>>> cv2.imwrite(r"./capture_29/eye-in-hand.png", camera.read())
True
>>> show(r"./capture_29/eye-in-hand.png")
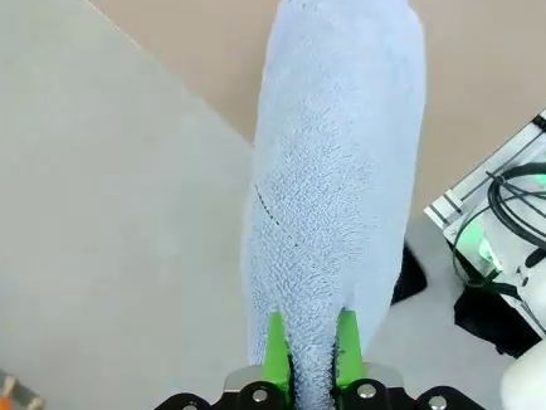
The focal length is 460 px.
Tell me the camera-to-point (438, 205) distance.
It's roughly 735 millimetres from the lens.

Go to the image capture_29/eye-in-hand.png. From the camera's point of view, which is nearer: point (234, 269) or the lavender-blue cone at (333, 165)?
Looks like the lavender-blue cone at (333, 165).

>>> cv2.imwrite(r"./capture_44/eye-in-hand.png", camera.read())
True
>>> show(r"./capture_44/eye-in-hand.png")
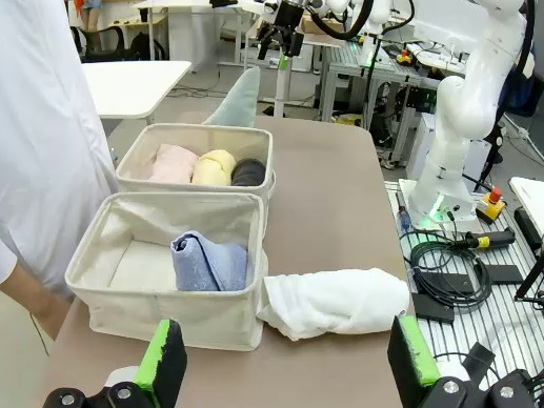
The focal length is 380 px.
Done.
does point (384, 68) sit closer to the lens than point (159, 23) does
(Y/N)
Y

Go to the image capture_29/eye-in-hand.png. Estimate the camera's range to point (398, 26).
It's roughly 181 millimetres from the lens.

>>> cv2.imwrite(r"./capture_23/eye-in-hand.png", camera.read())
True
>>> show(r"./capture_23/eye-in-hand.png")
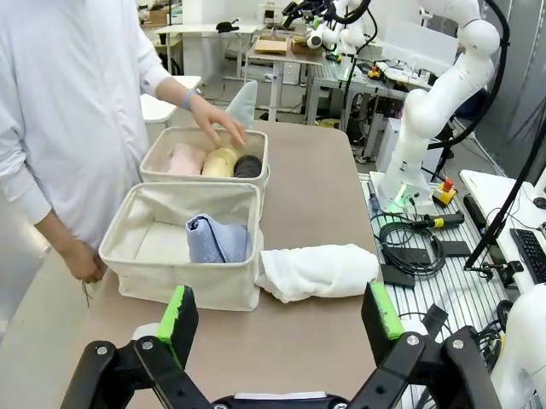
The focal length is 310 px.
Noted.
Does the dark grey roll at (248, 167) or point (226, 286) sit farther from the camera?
The dark grey roll at (248, 167) is the more distant one.

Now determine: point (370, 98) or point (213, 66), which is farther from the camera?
The farther one is point (213, 66).

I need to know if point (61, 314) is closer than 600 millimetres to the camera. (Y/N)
N

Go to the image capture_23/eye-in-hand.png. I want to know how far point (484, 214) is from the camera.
970 millimetres.

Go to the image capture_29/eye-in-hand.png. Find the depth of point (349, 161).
Its depth is about 159 millimetres.

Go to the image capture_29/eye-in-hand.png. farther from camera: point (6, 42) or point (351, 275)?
Point (6, 42) is further.

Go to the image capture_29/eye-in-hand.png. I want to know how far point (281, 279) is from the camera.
Roughly 148 millimetres from the viewpoint.

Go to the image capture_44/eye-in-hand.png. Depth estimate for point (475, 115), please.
Looks like 809 millimetres.

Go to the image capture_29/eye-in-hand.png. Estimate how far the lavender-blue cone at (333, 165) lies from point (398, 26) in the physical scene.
Roughly 74 millimetres in a straight line.

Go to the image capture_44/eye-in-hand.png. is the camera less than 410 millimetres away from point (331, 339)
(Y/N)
N

